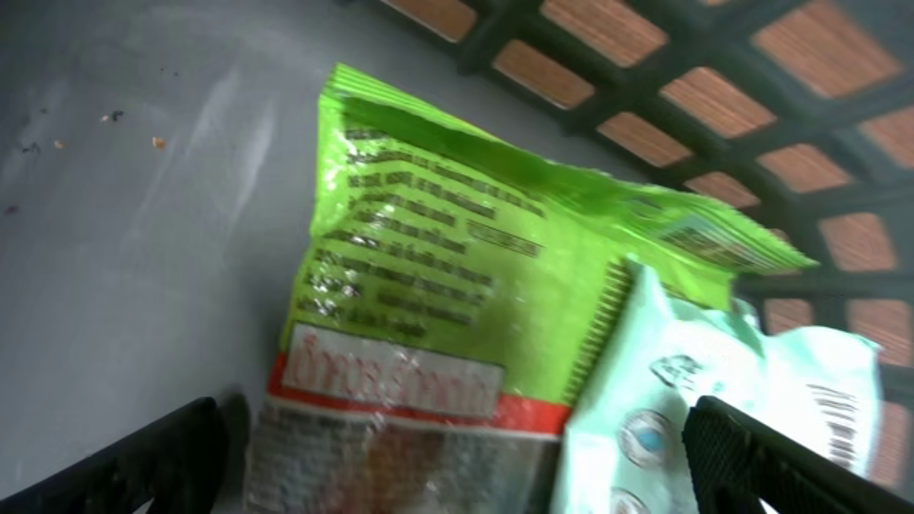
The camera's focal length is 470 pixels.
The green packet @ (461, 286) within 0.06 m of the fingers' ends?
Answer: yes
